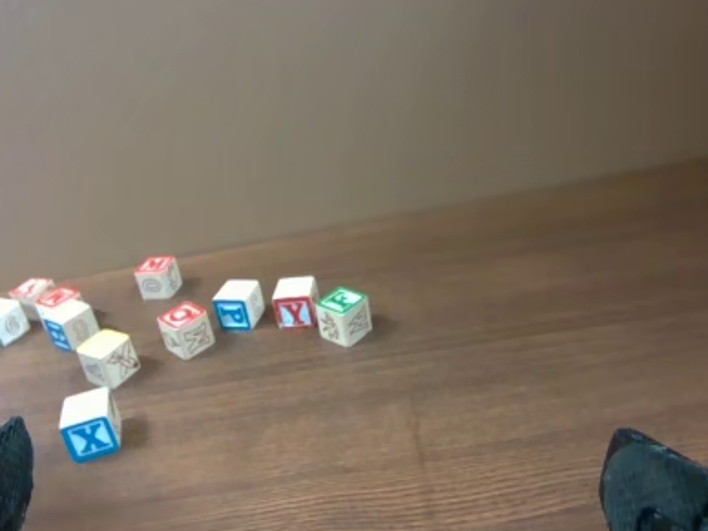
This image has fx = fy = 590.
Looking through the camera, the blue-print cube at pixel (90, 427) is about 14 inches away.
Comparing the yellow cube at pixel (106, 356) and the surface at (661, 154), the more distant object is the surface at (661, 154).
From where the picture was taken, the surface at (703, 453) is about 13 inches away.
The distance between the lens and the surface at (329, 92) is 22 inches.
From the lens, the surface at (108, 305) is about 22 inches away.
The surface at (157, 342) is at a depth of 19 inches.
